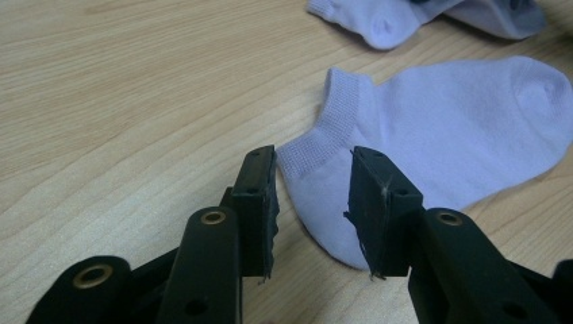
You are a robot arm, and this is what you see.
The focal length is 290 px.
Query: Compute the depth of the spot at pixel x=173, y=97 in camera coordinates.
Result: In camera coordinates, the spot at pixel x=173, y=97 has a depth of 15.5cm.
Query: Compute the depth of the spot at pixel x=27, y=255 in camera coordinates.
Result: In camera coordinates, the spot at pixel x=27, y=255 has a depth of 11.4cm.
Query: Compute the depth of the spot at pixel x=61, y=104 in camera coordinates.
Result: In camera coordinates, the spot at pixel x=61, y=104 has a depth of 14.6cm.
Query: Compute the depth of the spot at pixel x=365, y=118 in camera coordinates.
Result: In camera coordinates, the spot at pixel x=365, y=118 has a depth of 14.9cm.
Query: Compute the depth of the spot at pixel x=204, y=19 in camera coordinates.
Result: In camera coordinates, the spot at pixel x=204, y=19 has a depth of 18.4cm.
